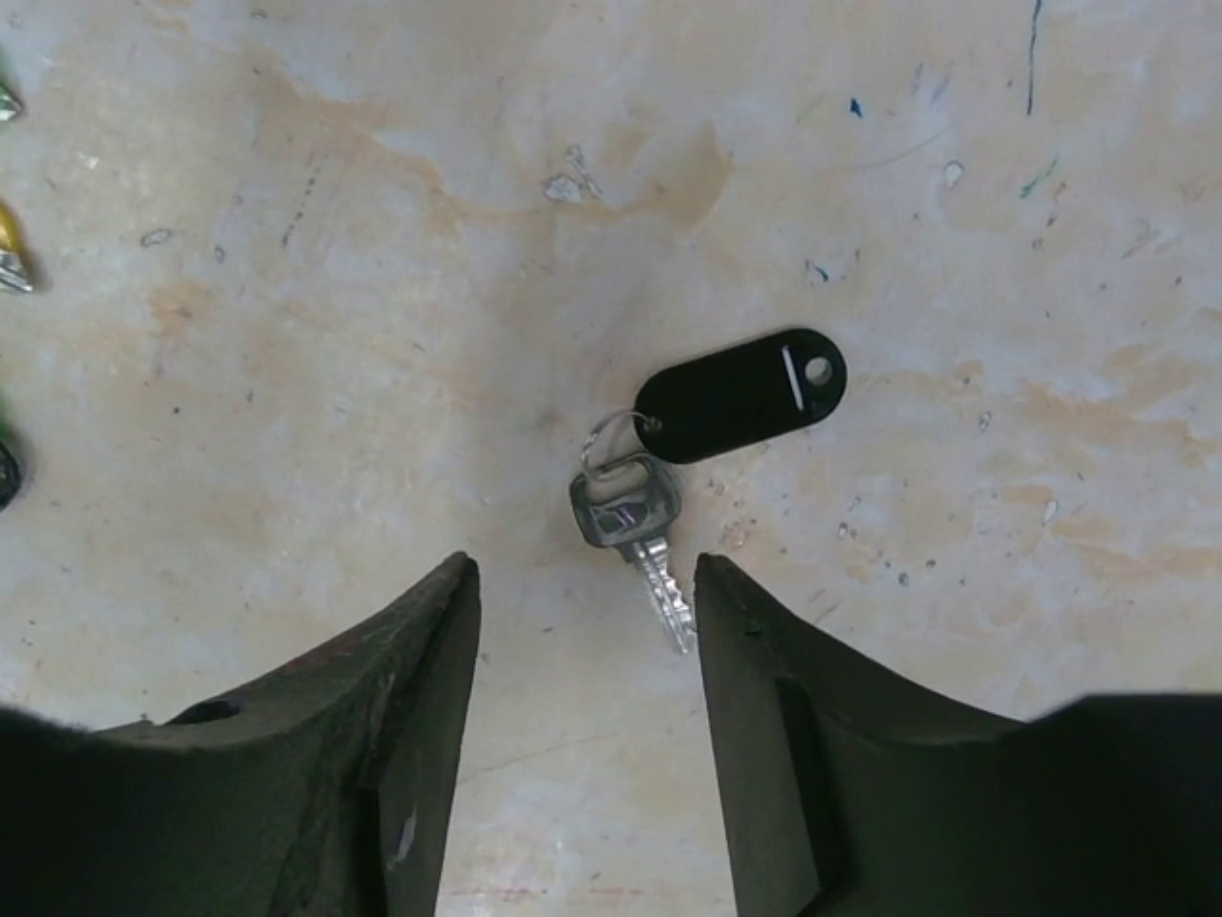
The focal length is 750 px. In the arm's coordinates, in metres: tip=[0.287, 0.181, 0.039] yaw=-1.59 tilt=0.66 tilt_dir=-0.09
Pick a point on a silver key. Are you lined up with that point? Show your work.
Silver key: pixel (625, 505)
Going straight down, the gripper lands at: (587, 527)
Error right in the picture ~ 0.009 m
Error up in the picture ~ 0.005 m
Picture right, in the arm's axes = (cos(yaw), sin(yaw)) = (cos(-1.59), sin(-1.59)) = (-0.019, -1.000)
Picture up, in the arm's axes = (-sin(yaw), cos(yaw)) = (1.000, -0.019)
Move = error right * picture right + error up * picture up = 0.009 * (-0.019, -1.000) + 0.005 * (1.000, -0.019) = (0.005, -0.009) m
Goal = tip + move = (0.287, 0.181) + (0.005, -0.009) = (0.292, 0.172) m
Length of the move = sqrt(0.005**2 + (-0.009)**2) = 0.010 m
Lined up (within 0.02 m)? 0.010 < 0.02, so yes
